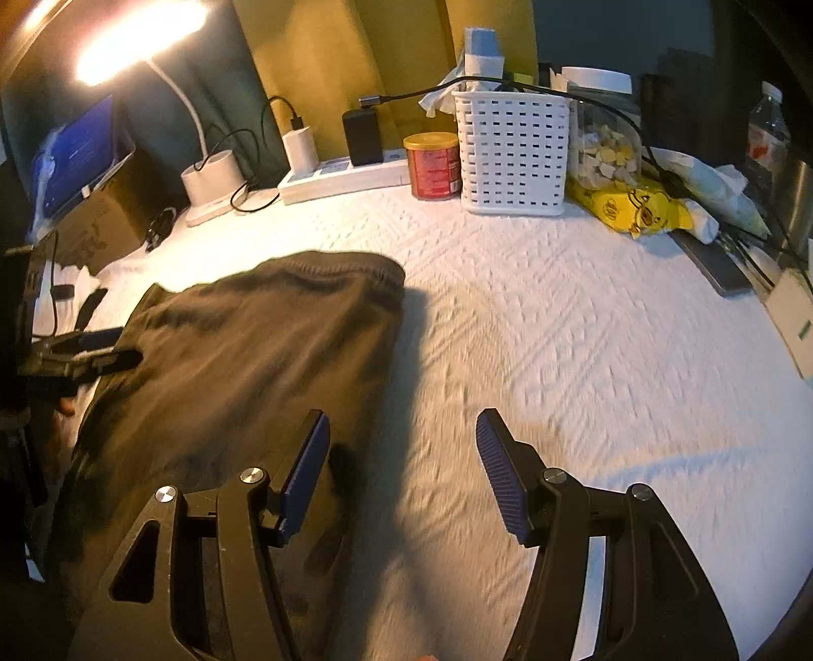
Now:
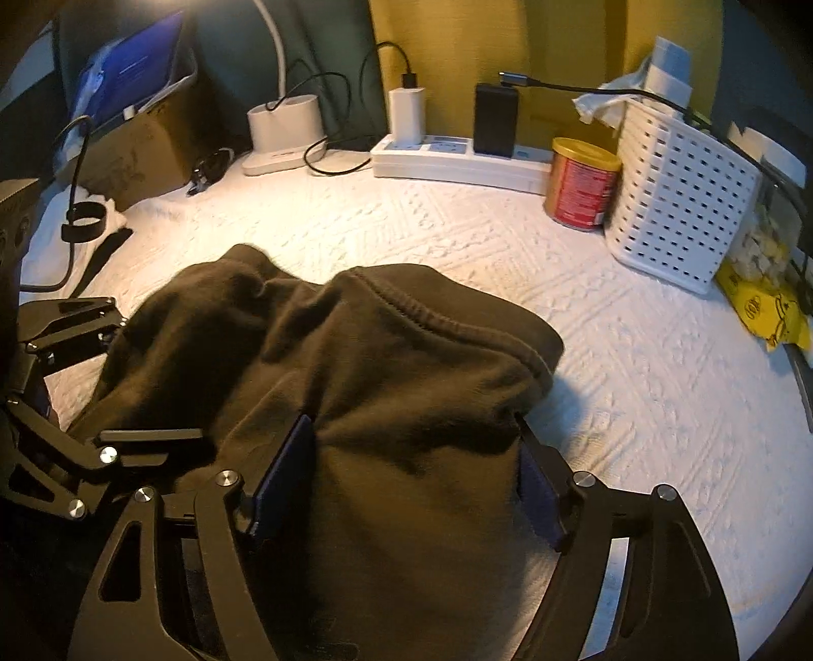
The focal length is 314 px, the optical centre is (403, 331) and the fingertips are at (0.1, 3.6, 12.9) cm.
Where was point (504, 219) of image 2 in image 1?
[378, 209]
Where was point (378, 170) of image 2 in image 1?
[287, 199]
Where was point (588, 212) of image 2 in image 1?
[442, 184]
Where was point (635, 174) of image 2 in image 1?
[460, 143]
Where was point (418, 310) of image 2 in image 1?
[308, 268]
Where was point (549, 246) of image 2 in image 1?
[411, 218]
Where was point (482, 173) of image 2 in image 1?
[363, 180]
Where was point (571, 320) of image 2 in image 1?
[422, 260]
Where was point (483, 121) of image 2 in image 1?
[354, 140]
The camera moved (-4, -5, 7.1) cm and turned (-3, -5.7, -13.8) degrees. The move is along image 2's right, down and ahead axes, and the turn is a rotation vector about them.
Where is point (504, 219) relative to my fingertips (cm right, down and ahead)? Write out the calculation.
Same point in image 1: (378, 209)
Lens distortion: too large to triangulate
Estimated depth ≈ 21.2 cm
Right of the camera ≈ 7.5 cm
Down from the camera ≈ -8.2 cm
From the fingertips = (right, down, depth) - fingertips = (7.5, -8.2, 21.2) - (0.1, 3.6, 12.9) = (7.4, -11.8, 8.3) cm
Between the fingers? no
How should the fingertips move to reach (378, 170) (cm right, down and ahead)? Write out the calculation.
Same point in image 1: (287, 199)
Lens distortion: too large to triangulate
Estimated depth ≈ 26.3 cm
Right of the camera ≈ -2.2 cm
Down from the camera ≈ -14.9 cm
From the fingertips = (right, down, depth) - fingertips = (-2.2, -14.9, 26.3) - (0.1, 3.6, 12.9) = (-2.3, -18.5, 13.4) cm
Between the fingers? no
